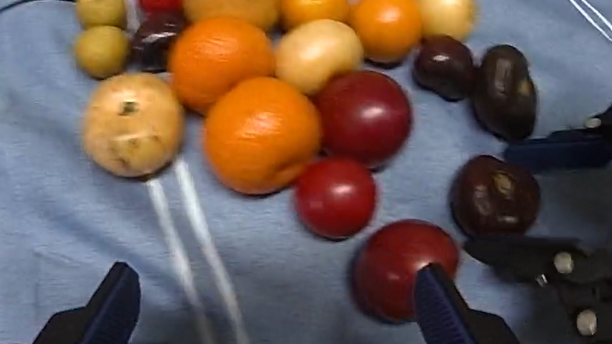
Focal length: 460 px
Q1. I need the width of the red fruit at [334, 190]. In centimetres, please.
A1. 3.1

Q2. Distance from the orange fruit at [264, 127] to the dark purple fruit at [495, 194] (centimetres)?
A2. 10.2

Q3. Before I do anything, I need to know how wide the orange fruit at [264, 127] is. In centimetres, please.
A3. 4.5

